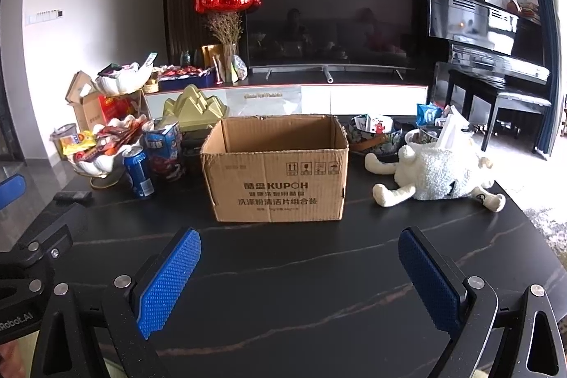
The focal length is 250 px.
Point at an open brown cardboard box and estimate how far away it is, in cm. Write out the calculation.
Position in the image: (277, 175)
Opposite edges: (202, 171), (347, 167)
Size in pixels = sqrt((347 - 202)^2 + (171 - 167)^2) = 145 px
True size: about 23.2 cm
Depth = focal length * true size / size in pixels = 250 * 23.2 / 145 = 40.0 cm
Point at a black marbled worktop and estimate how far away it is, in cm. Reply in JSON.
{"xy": [296, 302], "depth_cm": 30.8}
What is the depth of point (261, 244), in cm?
40.7
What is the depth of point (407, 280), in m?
0.326
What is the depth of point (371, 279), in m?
0.335
